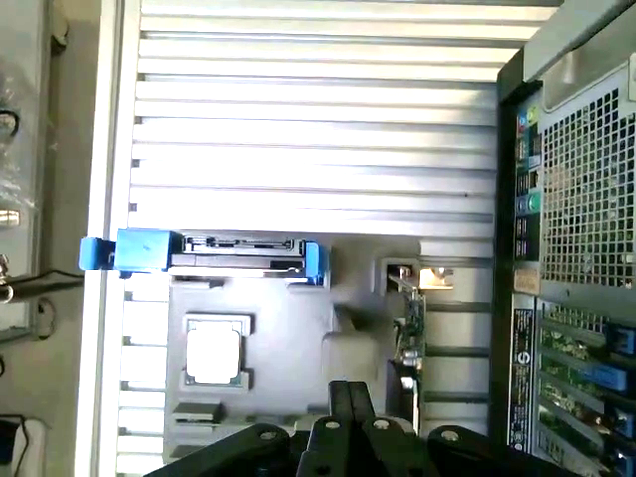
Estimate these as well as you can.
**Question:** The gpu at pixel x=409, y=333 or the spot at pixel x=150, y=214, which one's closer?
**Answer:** gpu at pixel x=409, y=333

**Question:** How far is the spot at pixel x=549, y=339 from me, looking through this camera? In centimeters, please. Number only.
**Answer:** 30.6

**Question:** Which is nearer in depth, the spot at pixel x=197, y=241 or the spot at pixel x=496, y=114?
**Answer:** spot at pixel x=197, y=241

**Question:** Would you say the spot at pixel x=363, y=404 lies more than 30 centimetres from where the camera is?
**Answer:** no

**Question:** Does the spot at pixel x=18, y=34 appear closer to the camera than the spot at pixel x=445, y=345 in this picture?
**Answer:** no

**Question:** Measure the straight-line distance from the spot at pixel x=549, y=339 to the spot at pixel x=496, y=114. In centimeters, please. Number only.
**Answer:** 19.7

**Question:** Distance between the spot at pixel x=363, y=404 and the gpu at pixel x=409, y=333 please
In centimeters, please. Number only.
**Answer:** 16.2

